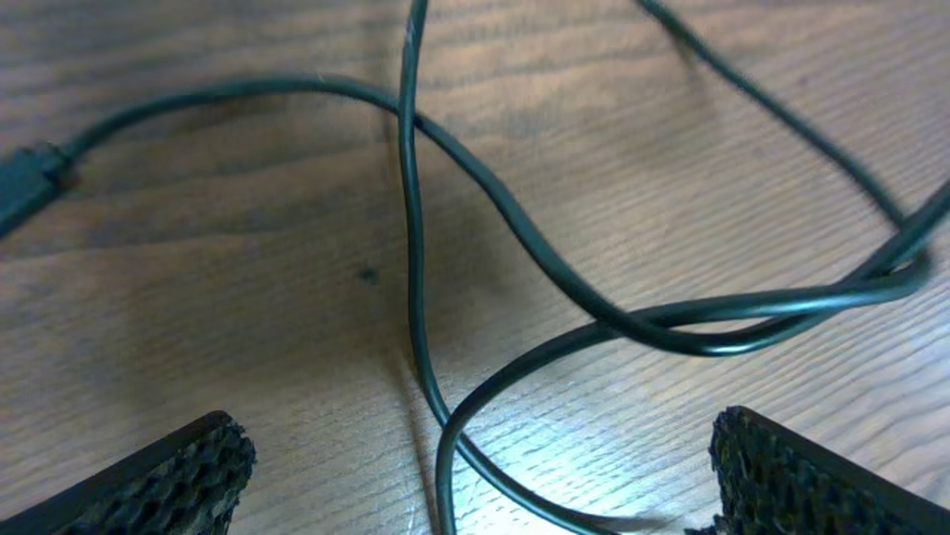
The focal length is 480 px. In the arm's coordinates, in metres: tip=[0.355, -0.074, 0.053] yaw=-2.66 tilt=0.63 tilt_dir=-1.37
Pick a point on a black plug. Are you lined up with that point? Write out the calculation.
Black plug: at (34, 168)
Going straight down, the gripper lands at: (439, 402)
Offset right in the picture ≈ -0.116 m
Offset up in the picture ≈ 0.065 m
Picture right, in the arm's axes = (cos(yaw), sin(yaw)) = (cos(-2.66), sin(-2.66)) = (-0.886, -0.463)
Picture up, in the arm's axes = (-sin(yaw), cos(yaw)) = (0.463, -0.886)
Move = offset right * picture right + offset up * picture up = -0.116 * (-0.886, -0.463) + 0.065 * (0.463, -0.886) = (0.133, -0.004) m
Target = tip + move = (0.355, -0.074) + (0.133, -0.004) = (0.488, -0.078) m
Distance to move = sqrt(0.133^2 + (-0.004)^2) = 0.133 m
Lined up (within 0.02 m)? 0.133 >= 0.02, so no
